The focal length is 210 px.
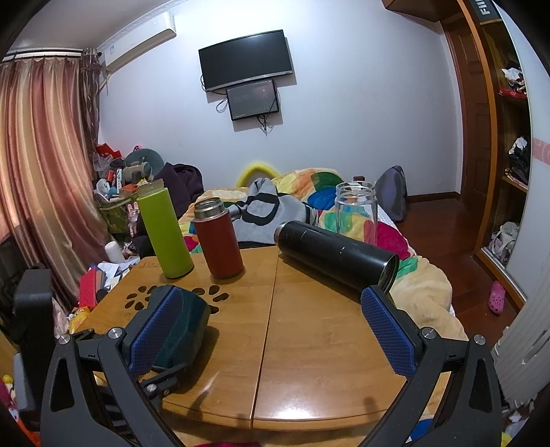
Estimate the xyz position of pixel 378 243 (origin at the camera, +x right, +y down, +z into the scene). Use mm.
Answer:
(288, 40, 516)

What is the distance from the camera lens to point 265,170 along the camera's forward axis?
181.0 centimetres

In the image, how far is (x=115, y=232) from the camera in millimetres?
1662

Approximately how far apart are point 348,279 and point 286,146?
165.2 centimetres

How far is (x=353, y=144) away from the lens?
164.4 cm

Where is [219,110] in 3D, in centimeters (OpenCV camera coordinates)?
(-44.1, -101.5, 159.7)

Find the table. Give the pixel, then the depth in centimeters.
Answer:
(309, 344), 20.3 centimeters

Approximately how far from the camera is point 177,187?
101.5 cm

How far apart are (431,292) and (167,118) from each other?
216.8 cm

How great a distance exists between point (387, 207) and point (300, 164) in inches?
32.67

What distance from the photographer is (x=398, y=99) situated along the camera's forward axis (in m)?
1.39

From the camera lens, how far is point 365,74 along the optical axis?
133.4 cm

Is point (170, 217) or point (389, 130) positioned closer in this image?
point (170, 217)

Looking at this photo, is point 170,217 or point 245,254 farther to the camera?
point 245,254

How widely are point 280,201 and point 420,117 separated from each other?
1823mm

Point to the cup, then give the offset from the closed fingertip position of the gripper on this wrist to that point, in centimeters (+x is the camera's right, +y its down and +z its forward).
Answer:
[191,316], offset (-8.2, 5.5, 6.6)

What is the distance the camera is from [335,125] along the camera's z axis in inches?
62.43

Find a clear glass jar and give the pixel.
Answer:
(356, 211)

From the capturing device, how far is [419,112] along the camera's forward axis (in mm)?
1402

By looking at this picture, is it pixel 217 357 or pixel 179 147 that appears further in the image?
pixel 179 147
